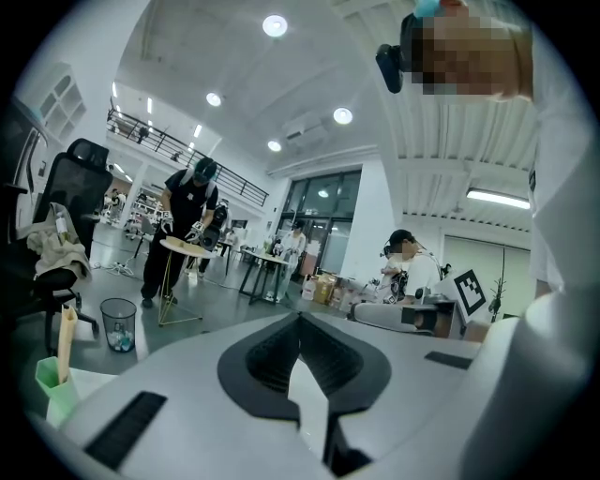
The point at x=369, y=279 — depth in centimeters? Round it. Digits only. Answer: 327
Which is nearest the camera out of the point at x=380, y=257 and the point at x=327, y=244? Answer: point at x=380, y=257
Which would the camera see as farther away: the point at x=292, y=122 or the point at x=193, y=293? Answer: point at x=292, y=122
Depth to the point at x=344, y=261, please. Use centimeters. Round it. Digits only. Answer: 383
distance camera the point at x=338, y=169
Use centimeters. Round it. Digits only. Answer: 501
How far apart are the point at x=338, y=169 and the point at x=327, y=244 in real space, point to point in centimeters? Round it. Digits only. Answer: 295
